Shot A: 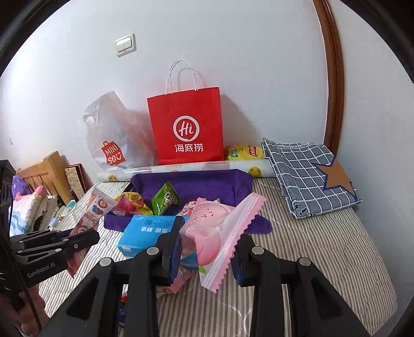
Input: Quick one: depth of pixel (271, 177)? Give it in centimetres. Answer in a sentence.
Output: From where the picture was taken, pixel (271, 177) is about 48.6 cm away.
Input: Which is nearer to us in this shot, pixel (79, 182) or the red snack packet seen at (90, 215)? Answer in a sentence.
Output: Depth-wise, of pixel (79, 182) and the red snack packet seen at (90, 215), the nearer is the red snack packet seen at (90, 215).
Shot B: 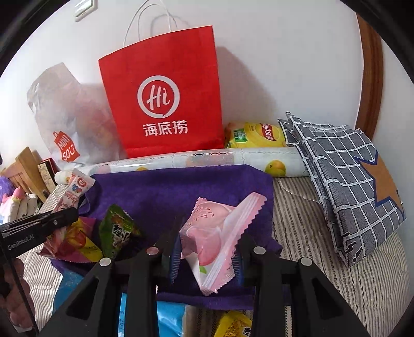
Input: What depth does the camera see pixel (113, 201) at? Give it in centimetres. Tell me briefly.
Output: Measured from the camera, pixel (113, 201) is 27.2 cm away.
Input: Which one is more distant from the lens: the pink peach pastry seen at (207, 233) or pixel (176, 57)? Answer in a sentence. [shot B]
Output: Out of the pink peach pastry seen at (207, 233) and pixel (176, 57), the one further from the camera is pixel (176, 57).
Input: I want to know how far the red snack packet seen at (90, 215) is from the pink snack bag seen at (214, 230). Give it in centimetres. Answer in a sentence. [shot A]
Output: As the crow flies, the red snack packet seen at (90, 215) to the pink snack bag seen at (214, 230) is 16.6 cm.
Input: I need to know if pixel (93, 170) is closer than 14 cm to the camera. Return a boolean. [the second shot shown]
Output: false
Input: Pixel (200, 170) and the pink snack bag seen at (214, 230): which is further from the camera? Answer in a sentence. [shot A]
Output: Checking pixel (200, 170) against the pink snack bag seen at (214, 230), the farther from the camera turns out to be pixel (200, 170).
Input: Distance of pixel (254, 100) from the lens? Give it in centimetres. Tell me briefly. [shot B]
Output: The depth of pixel (254, 100) is 34.4 cm.
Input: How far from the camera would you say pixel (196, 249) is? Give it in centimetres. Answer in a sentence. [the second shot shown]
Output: From where the picture was taken, pixel (196, 249) is about 10.0 cm away.
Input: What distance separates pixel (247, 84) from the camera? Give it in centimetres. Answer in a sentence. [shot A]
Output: Relative to the camera, pixel (247, 84) sits at a depth of 47.8 cm.
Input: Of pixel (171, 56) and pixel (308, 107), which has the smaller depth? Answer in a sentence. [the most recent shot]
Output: From the camera's viewpoint, the closer of pixel (171, 56) and pixel (308, 107) is pixel (171, 56).
